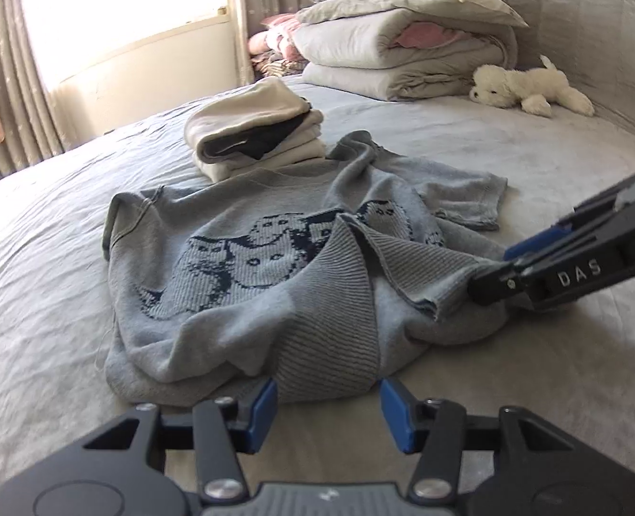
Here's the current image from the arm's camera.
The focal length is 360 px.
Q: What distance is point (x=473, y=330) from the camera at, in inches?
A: 8.0 inches
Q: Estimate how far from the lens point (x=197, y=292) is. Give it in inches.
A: 10.9 inches
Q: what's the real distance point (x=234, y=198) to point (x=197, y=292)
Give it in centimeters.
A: 17.5 centimeters
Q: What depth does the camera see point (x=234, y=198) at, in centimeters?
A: 42.1 centimeters
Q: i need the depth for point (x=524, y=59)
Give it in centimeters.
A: 86.3 centimeters
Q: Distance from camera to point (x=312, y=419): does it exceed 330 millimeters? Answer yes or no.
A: no
